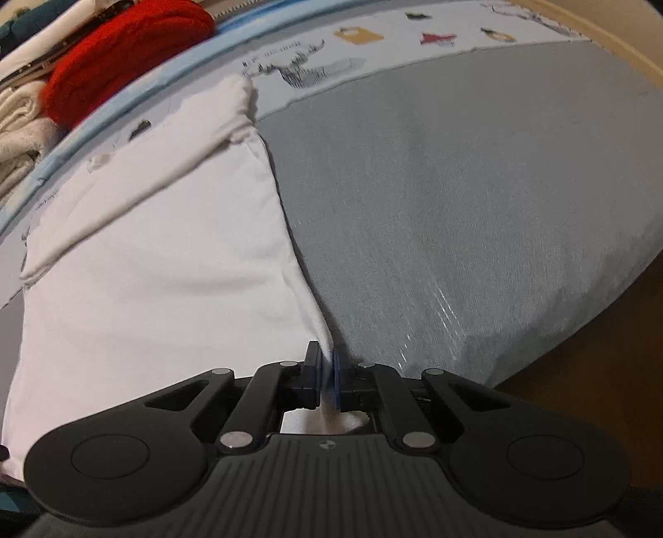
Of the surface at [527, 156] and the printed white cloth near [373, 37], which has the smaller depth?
surface at [527, 156]
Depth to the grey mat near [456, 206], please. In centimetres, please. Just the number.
22.2
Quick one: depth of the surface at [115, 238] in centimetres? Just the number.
29.2
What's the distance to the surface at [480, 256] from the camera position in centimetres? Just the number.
19.9
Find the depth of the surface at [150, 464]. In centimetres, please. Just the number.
4.4
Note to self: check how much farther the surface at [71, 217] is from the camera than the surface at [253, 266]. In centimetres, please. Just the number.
12.8
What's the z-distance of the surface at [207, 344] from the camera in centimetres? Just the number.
21.1
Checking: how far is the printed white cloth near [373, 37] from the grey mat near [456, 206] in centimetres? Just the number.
42.2
